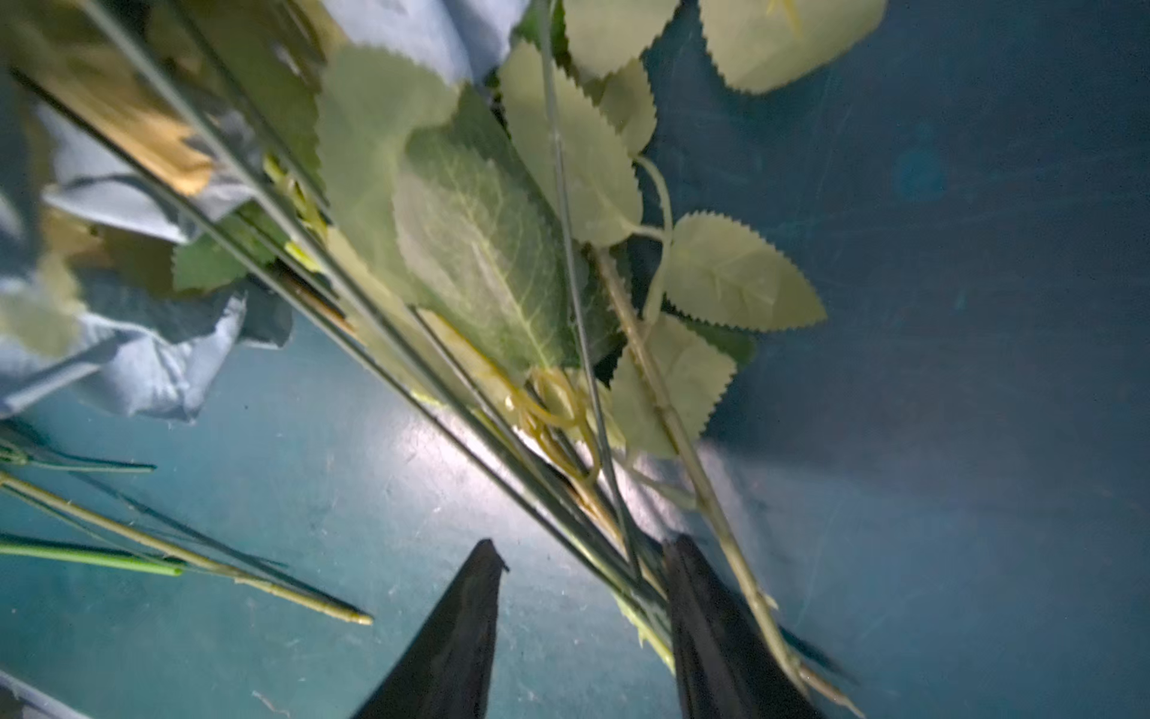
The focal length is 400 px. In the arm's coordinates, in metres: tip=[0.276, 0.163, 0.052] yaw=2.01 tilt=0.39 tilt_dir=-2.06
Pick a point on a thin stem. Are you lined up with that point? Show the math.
Thin stem: at (584, 340)
Going straight down, the gripper lands at: (593, 522)
Offset right in the image: about -0.001 m
Offset up in the image: about 0.050 m
Image right, in the arm's axes = (cos(yaw), sin(yaw)) = (cos(2.01), sin(2.01)) = (-0.425, 0.905)
Image up, in the arm's axes = (-sin(yaw), cos(yaw)) = (-0.905, -0.425)
Move = offset right * image right + offset up * image up = -0.001 * (-0.425, 0.905) + 0.050 * (-0.905, -0.425) = (-0.045, -0.022) m
Goal = tip + move = (0.276, 0.163) + (-0.045, -0.022) = (0.231, 0.141) m
Distance to move = sqrt((-0.045)^2 + (-0.022)^2) = 0.050 m
Lined up (within 0.02 m)? 0.050 >= 0.02, so no
